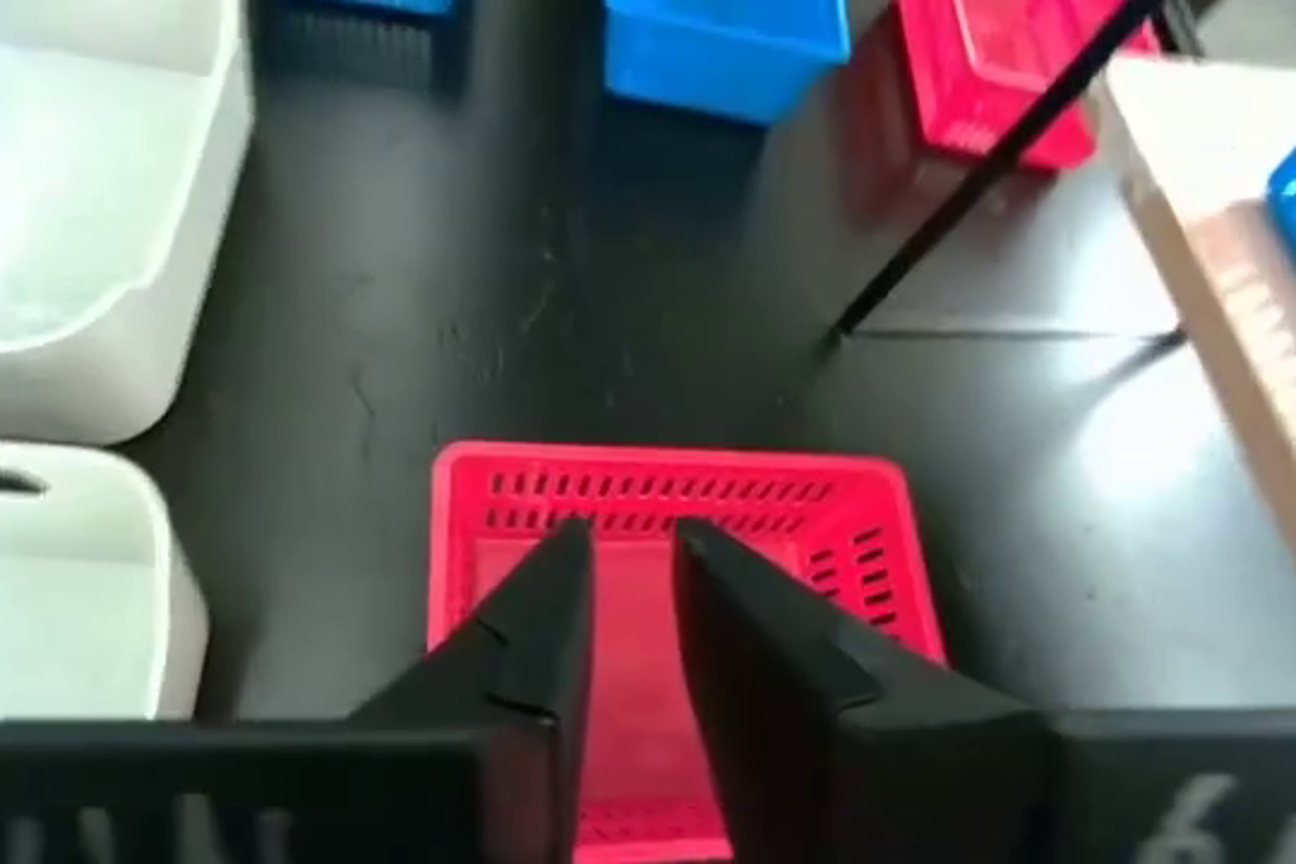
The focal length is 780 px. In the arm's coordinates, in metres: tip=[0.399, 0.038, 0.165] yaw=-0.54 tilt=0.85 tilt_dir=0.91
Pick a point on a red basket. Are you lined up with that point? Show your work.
Red basket: pixel (817, 507)
Spot straight below the gripper: (533, 721)
Error right in the image ~ 0.098 m
Error up in the image ~ 0.073 m
Image right, in the arm's axes = (cos(yaw), sin(yaw)) = (cos(-0.54), sin(-0.54)) = (0.858, -0.514)
Image up, in the arm's axes = (-sin(yaw), cos(yaw)) = (0.514, 0.858)
Move = error right * image right + error up * image up = 0.098 * (0.858, -0.514) + 0.073 * (0.514, 0.858) = (0.122, 0.012) m
New position = tip + move = (0.399, 0.038) + (0.122, 0.012) = (0.521, 0.050) m
Length of the move = sqrt(0.122**2 + 0.012**2) = 0.123 m
Lined up (within 0.02 m)? 0.123 >= 0.02, so no
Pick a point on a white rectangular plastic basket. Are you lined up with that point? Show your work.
White rectangular plastic basket: pixel (34, 121)
Spot straight below the gripper: (533, 721)
Error right in the image ~ -0.221 m
Error up in the image ~ 0.231 m
Image right, in the arm's axes = (cos(yaw), sin(yaw)) = (cos(-0.54), sin(-0.54)) = (0.858, -0.514)
Image up, in the arm's axes = (-sin(yaw), cos(yaw)) = (0.514, 0.858)
Move = error right * image right + error up * image up = -0.221 * (0.858, -0.514) + 0.231 * (0.514, 0.858) = (-0.071, 0.312) m
New position = tip + move = (0.399, 0.038) + (-0.071, 0.312) = (0.328, 0.350) m
Length of the move = sqrt((-0.071)**2 + 0.312**2) = 0.320 m
Lined up (within 0.02 m)? 0.320 >= 0.02, so no
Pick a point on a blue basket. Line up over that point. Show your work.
Blue basket: pixel (728, 58)
Spot straight below the gripper: (533, 721)
Error right in the image ~ 0.080 m
Error up in the image ~ 0.298 m
Image right, in the arm's axes = (cos(yaw), sin(yaw)) = (cos(-0.54), sin(-0.54)) = (0.858, -0.514)
Image up, in the arm's axes = (-sin(yaw), cos(yaw)) = (0.514, 0.858)
Move = error right * image right + error up * image up = 0.080 * (0.858, -0.514) + 0.298 * (0.514, 0.858) = (0.222, 0.215) m
New position = tip + move = (0.399, 0.038) + (0.222, 0.215) = (0.621, 0.253) m
Length of the move = sqrt(0.222**2 + 0.215**2) = 0.309 m
Lined up before moving (within 0.02 m)? 0.309 >= 0.02, so no
